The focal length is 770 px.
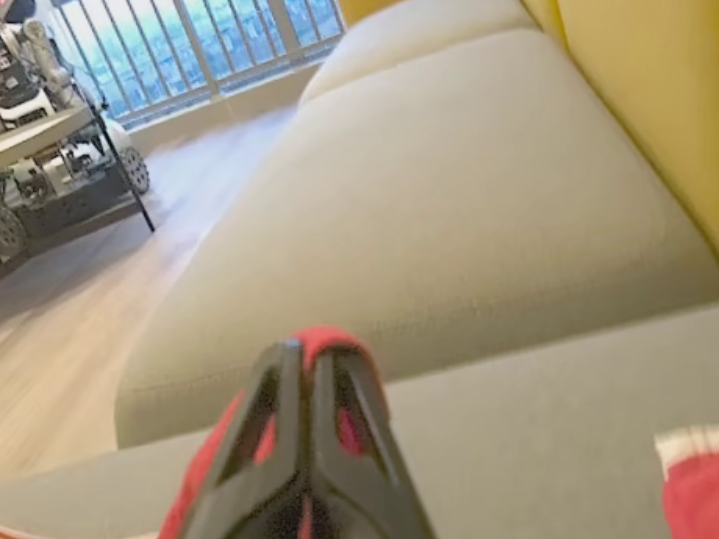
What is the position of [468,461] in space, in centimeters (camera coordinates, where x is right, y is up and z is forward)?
(5.3, -9.4, 37.8)

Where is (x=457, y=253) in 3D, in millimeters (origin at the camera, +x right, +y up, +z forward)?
(83, 13, 677)

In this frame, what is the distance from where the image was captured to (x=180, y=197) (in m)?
2.853

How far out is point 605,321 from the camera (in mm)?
610

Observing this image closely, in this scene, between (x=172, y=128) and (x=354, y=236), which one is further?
(x=172, y=128)

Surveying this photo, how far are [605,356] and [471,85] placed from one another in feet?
2.794

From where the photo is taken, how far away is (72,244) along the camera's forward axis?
9.127ft

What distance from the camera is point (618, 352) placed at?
43.2 cm

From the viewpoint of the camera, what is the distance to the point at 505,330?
24.48 inches

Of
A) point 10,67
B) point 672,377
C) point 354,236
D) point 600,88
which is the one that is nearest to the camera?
point 672,377

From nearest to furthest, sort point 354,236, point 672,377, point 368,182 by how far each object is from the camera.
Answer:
1. point 672,377
2. point 354,236
3. point 368,182

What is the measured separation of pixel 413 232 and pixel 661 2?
28.2 cm

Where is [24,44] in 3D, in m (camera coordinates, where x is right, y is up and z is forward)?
(-1.297, 0.873, 2.917)

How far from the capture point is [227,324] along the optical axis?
2.359ft

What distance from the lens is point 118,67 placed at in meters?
4.161

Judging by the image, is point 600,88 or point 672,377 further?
point 600,88

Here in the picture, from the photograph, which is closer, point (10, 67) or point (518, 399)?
point (518, 399)

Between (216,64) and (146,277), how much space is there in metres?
2.272

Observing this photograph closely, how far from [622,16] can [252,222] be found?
472mm

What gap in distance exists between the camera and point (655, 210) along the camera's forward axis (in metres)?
0.669

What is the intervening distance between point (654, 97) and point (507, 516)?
552 mm

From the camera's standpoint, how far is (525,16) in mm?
1742

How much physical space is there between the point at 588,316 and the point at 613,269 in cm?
4.3
